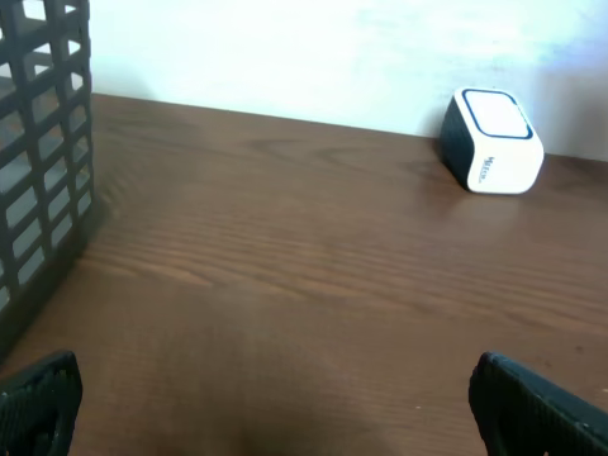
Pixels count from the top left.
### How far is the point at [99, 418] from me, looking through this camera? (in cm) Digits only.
22.5

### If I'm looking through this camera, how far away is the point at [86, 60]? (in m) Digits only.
0.258

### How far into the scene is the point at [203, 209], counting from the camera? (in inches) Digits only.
15.6

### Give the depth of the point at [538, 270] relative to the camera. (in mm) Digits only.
405

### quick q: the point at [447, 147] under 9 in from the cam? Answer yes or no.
no

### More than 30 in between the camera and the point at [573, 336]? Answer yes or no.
no

